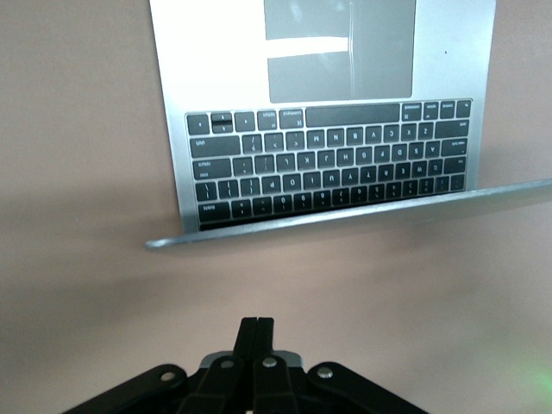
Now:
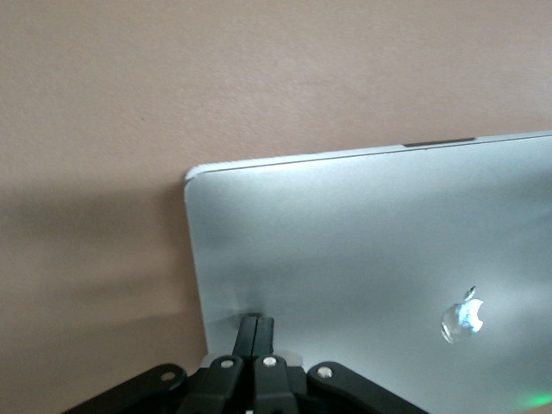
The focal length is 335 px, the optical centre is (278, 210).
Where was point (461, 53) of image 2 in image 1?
out of view
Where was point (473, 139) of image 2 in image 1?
out of view
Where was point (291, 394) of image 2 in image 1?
on the gripper
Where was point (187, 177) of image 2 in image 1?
out of view
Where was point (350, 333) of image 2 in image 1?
[274, 132]
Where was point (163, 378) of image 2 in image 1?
on the gripper
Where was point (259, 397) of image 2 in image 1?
on the gripper
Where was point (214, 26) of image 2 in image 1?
out of view
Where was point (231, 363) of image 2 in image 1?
on the gripper
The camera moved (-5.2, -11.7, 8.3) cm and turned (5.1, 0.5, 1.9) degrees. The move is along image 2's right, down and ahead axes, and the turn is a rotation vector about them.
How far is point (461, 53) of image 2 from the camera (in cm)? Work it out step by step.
In image 1: out of view, so can't triangulate
Depth ≈ 20.1 cm
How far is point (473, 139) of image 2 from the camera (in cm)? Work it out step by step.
In image 1: out of view, so can't triangulate
Depth ≈ 21.1 cm
